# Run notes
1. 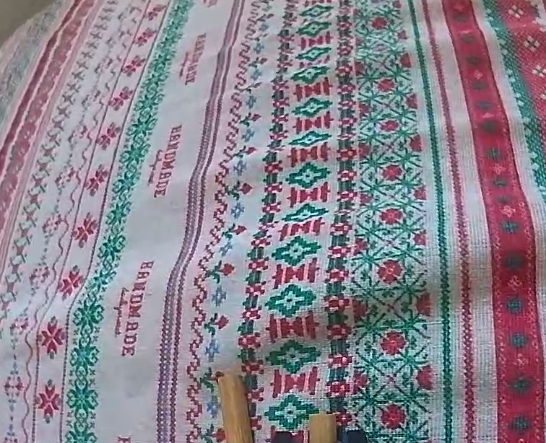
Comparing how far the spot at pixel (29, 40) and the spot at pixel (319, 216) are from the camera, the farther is the spot at pixel (29, 40).
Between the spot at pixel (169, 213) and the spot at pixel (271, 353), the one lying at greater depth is the spot at pixel (169, 213).
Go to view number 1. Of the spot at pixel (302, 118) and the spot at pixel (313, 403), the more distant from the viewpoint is the spot at pixel (302, 118).
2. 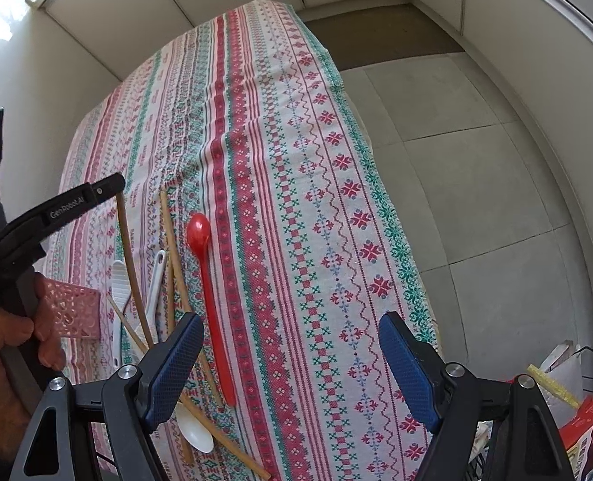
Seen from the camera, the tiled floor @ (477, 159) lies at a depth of 50.2 centimeters.
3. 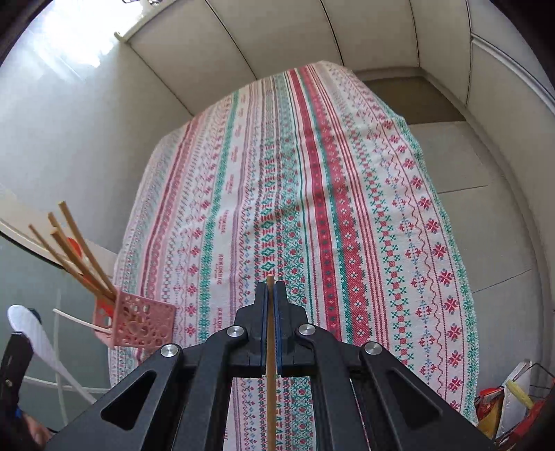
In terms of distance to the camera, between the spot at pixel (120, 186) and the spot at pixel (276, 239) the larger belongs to the spot at pixel (120, 186).
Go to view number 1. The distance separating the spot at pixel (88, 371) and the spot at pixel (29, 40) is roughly 39.4 centimeters.
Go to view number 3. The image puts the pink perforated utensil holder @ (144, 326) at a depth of 21.4 centimeters.
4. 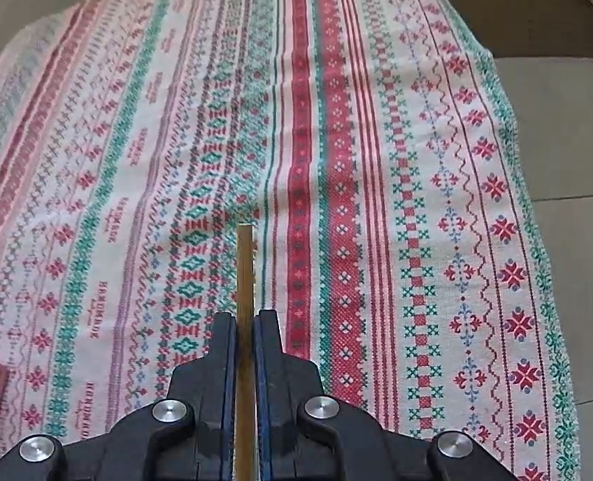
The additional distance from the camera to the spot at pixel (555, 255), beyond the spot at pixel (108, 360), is 27.9 centimeters.
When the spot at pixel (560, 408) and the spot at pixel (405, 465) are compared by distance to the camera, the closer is the spot at pixel (405, 465).
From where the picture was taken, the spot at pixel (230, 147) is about 30.9 centimeters away.
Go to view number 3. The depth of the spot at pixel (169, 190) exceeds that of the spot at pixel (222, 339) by 33.7 centimeters.
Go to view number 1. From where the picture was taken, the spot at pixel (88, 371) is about 16.3 centimeters away.
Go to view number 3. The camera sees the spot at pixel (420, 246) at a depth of 18.0 centimeters.
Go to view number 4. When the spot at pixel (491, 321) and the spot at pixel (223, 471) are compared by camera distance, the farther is the spot at pixel (491, 321).
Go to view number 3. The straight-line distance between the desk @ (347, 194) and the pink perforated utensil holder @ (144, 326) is 29.8 centimeters.
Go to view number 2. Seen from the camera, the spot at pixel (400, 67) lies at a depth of 63.4 centimeters.
